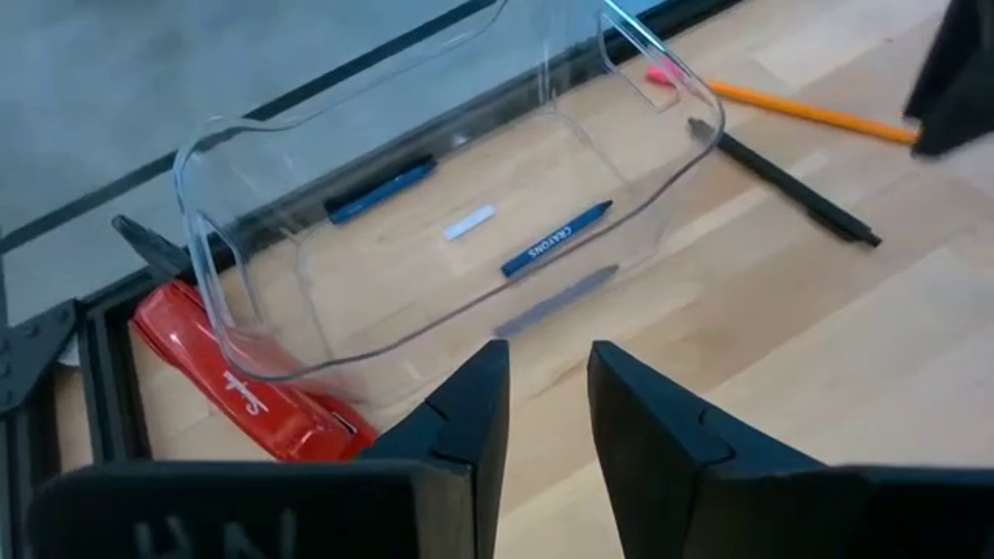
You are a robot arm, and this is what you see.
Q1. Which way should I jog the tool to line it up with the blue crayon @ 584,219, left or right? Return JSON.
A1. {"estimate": "right"}

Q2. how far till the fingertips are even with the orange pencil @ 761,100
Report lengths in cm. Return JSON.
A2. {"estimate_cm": 29.1}

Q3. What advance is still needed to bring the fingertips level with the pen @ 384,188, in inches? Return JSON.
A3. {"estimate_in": 10.8}

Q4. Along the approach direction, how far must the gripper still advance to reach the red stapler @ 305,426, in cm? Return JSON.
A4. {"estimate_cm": 11.3}

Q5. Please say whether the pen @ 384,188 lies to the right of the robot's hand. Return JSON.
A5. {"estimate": false}

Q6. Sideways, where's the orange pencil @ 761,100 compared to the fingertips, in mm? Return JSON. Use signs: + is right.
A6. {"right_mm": 178}

